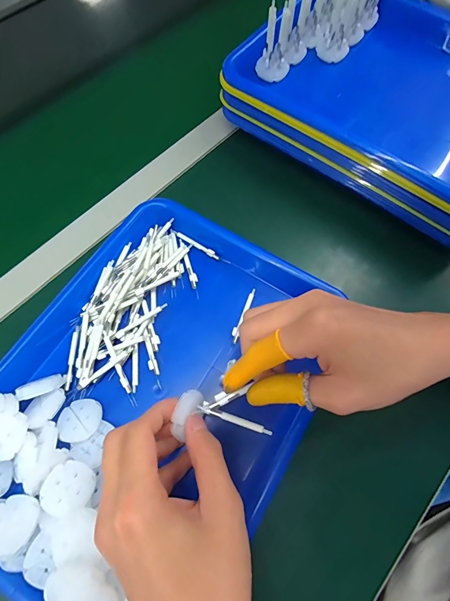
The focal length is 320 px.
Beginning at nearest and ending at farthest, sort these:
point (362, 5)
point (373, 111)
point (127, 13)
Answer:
point (362, 5) → point (373, 111) → point (127, 13)

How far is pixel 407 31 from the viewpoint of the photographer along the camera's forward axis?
40.3cm

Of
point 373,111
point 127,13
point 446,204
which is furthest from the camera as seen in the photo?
point 127,13

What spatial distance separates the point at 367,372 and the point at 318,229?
0.916 ft

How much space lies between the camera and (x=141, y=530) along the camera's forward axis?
159 millimetres

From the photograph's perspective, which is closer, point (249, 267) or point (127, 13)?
point (249, 267)

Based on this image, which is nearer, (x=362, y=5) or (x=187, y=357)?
(x=187, y=357)

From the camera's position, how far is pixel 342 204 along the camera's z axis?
1.285 feet

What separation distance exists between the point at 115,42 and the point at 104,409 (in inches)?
95.16

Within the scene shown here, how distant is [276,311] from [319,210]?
248 mm

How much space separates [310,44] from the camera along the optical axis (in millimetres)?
383

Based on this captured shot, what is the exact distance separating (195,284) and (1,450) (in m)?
0.21

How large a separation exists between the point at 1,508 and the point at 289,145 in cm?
41.7

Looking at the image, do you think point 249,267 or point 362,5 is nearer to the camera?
point 249,267

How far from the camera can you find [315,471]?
31.0 centimetres

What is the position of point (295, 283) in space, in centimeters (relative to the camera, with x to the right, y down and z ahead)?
(7.0, -1.6, 32.0)

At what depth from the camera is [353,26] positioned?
0.37 m

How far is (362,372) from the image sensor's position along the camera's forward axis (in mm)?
193

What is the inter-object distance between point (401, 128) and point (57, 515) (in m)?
0.63

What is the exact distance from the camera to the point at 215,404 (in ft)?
0.74

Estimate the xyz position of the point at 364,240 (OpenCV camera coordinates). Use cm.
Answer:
(17.2, -7.4, 40.0)

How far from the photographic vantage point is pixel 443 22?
1.221ft

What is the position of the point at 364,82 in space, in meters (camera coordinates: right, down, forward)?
(0.210, -0.327, 0.488)
